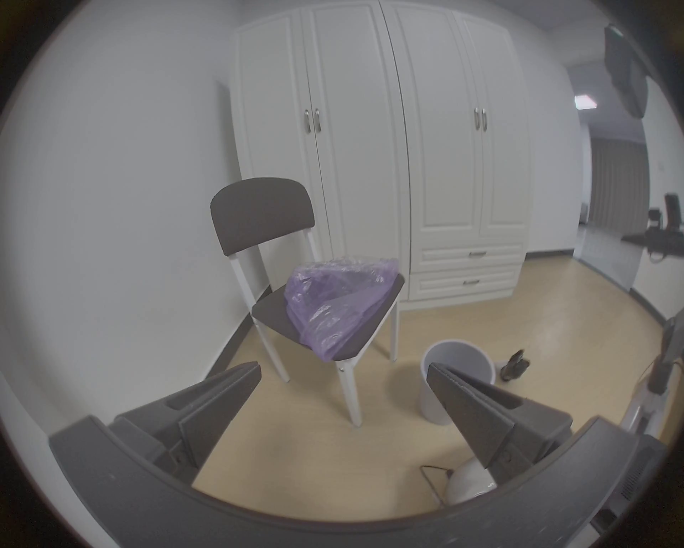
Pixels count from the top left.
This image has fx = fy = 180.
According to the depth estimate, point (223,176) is 918 mm from the camera.
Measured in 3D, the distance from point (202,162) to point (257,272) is 767 mm.
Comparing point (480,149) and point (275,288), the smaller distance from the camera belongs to point (480,149).
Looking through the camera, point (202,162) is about 726 mm away.
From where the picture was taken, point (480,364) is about 468 mm away.
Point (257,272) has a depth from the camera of 1218 mm.
